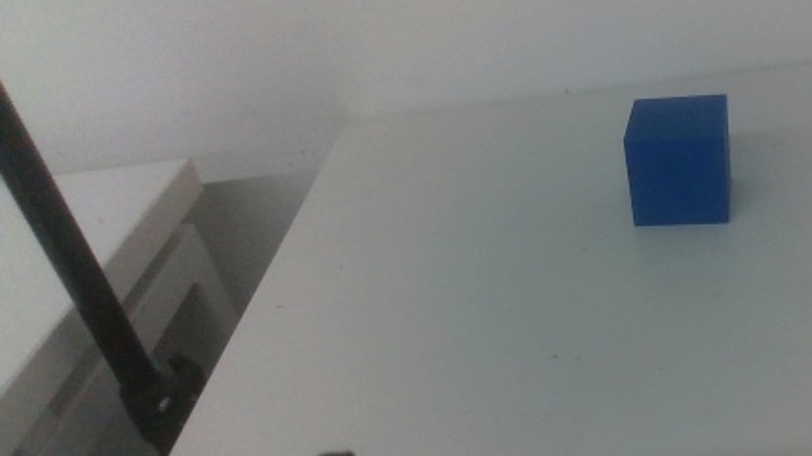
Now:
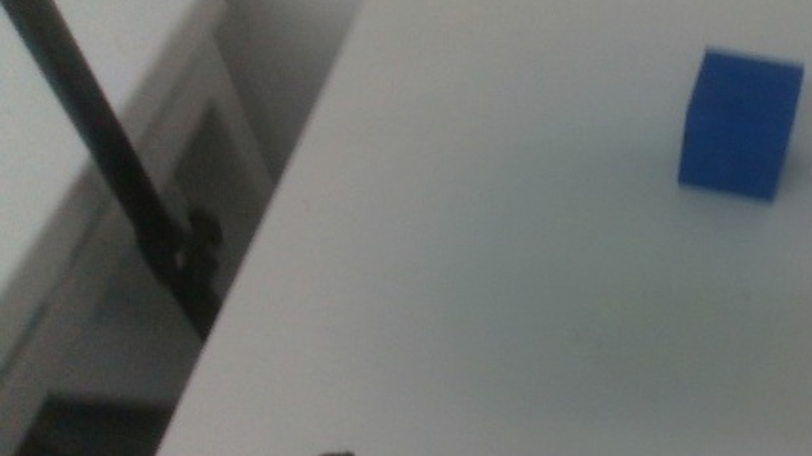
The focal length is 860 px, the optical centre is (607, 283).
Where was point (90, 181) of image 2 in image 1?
[75, 326]
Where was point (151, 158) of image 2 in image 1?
[135, 320]
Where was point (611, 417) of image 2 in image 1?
[599, 411]
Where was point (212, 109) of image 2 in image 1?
[193, 288]
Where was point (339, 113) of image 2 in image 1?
[310, 233]
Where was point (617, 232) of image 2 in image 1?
[583, 270]
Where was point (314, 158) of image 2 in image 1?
[288, 269]
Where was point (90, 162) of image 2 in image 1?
[73, 306]
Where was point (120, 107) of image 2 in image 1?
[105, 262]
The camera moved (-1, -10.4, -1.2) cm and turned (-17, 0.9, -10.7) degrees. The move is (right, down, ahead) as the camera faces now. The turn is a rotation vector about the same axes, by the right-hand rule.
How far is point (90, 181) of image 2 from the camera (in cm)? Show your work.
Match in image 1: (75, 326)
Lens distortion: small
Without the rotation = (75, 326) rotated by (17, -0.9, 10.7) degrees = (56, -42)
Shift in y = -42 - 181 = -223 px
Pixels from centre = -42 - 283 = -325 px
Depth = (focal length * move down - pixels from centre * move ahead) / shift = (860 * (-10.4) - (-325) * (-1.2)) / (-223) = (-8944 - 390) / (-223) = -9334 / (-223) = 41.9 cm
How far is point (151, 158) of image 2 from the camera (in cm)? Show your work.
Match in image 1: (135, 320)
Lens distortion: small
Without the rotation = (135, 320) rotated by (17, -0.9, 10.7) degrees = (120, -36)
Shift in y = -36 - 158 = -194 px
Pixels from centre = -36 - 283 = -319 px
Depth = (focal length * move down - pixels from centre * move ahead) / shift = (860 * (-10.4) - (-319) * (-1.2)) / (-194) = (-8944 - 382.8) / (-194) = -9326.8 / (-194) = 48.1 cm
